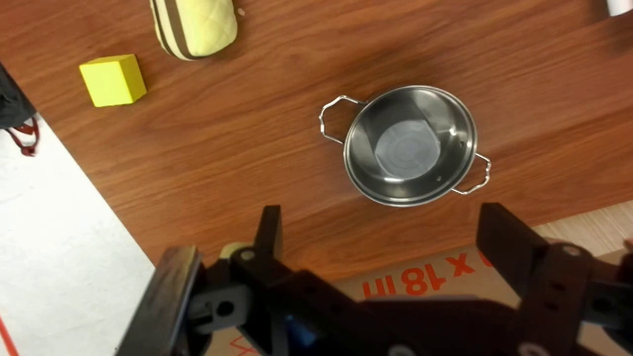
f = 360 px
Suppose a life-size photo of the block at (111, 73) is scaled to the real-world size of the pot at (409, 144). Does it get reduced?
no
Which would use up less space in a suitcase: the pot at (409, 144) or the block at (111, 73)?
the block
